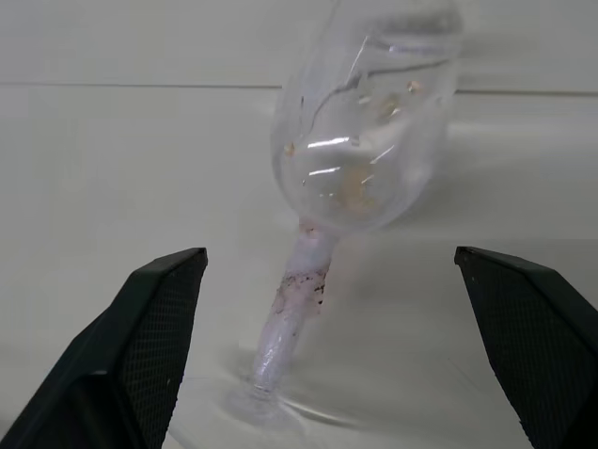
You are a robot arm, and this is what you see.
- Given the surface at (166, 423) and the surface at (347, 422), return the one farther from the camera.
= surface at (347, 422)
- Camera distance of the surface at (264, 389)? I need it in inches.
= 6.8
- Estimate how far the surface at (166, 423) lies from the surface at (542, 368) in the physical scene. I need it in inches.
= 2.8
- How far away from the viewer does the surface at (581, 401) sit? I need it in inches.
= 2.4
- Tell me the distance from the viewpoint to the surface at (176, 354). I need it in inches.
= 3.0
- Please tell me the depth of the surface at (151, 411) as seen from the camera. I need it in inches.
= 2.6
- Looking at this photo, what's the depth of the surface at (542, 368)? I need it in inches.
= 2.7
